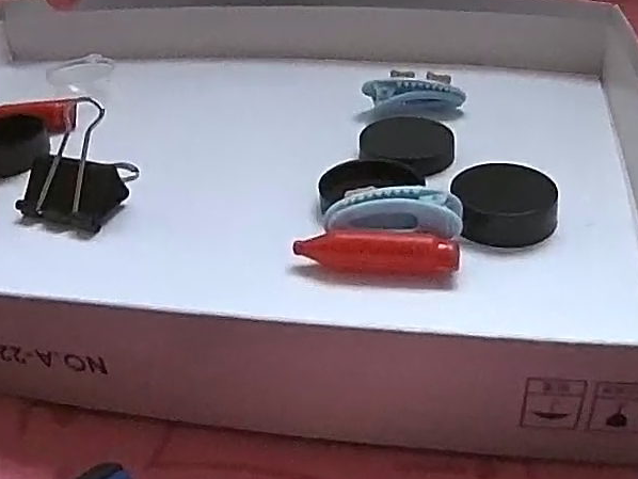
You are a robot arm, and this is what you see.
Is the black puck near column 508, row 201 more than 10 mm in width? yep
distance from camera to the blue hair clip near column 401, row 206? 22 cm
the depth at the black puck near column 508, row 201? 23 cm
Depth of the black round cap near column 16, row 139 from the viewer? 27 cm
